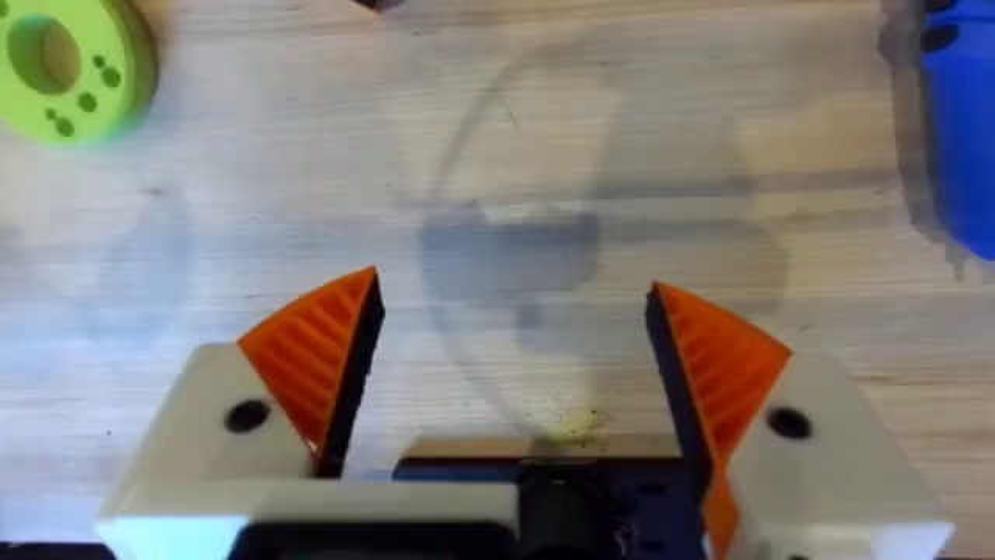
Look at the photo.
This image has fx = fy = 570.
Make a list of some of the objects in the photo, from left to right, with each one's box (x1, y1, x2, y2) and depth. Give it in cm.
green plastic ring: [0, 0, 155, 143], 28.4 cm
blue plastic object: [922, 0, 995, 260], 23.5 cm

